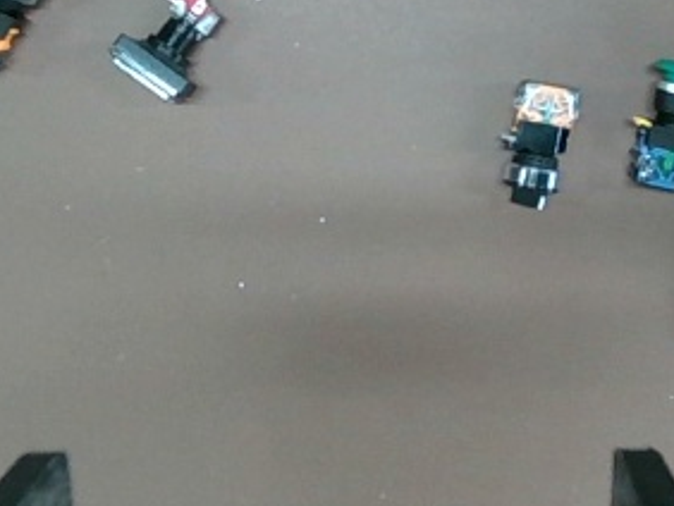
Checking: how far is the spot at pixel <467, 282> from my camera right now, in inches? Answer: 23.6 inches.
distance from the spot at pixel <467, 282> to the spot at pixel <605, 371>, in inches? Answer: 4.3 inches.
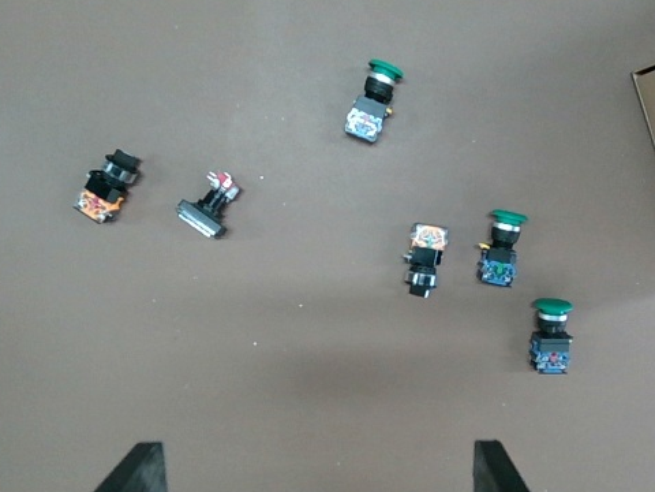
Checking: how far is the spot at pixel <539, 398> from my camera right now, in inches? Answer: 22.9 inches.
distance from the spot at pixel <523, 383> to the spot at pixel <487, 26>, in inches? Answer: 15.4 inches.
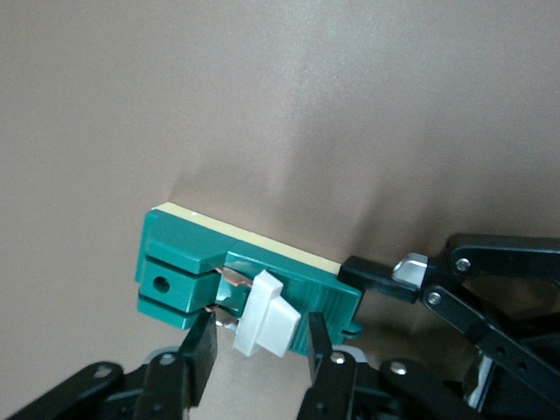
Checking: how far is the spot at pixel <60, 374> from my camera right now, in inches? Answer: 9.9 inches.
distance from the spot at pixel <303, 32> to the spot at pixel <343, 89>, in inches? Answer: 1.3 inches.
